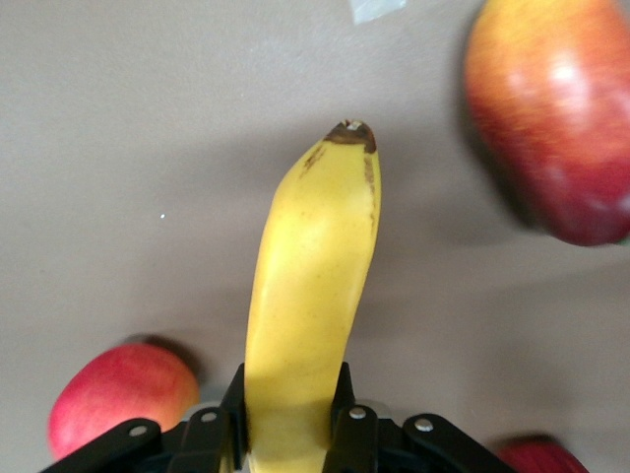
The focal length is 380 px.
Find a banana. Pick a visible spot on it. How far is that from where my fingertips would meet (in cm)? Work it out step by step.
Where the fingertips would meet: at (294, 385), depth: about 16.4 cm
Banana: at (318, 241), depth: about 11.3 cm
Ahead = object depth - fingertip depth = 11.3 - 16.4 = -5.1 cm
Right of the fingertips: about 1.0 cm
Down from the fingertips: about -6.2 cm
Distance = sqrt(ahead^2 + right^2 + down^2) = sqrt((-5.1)^2 + 1.0^2 + (-6.2)^2) = 8.1 cm
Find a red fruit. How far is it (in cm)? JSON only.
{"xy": [547, 61], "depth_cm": 13.7}
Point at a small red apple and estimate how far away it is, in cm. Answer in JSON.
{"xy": [139, 379], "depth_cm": 21.1}
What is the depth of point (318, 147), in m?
0.117
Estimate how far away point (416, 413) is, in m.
0.257
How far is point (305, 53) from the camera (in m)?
0.183
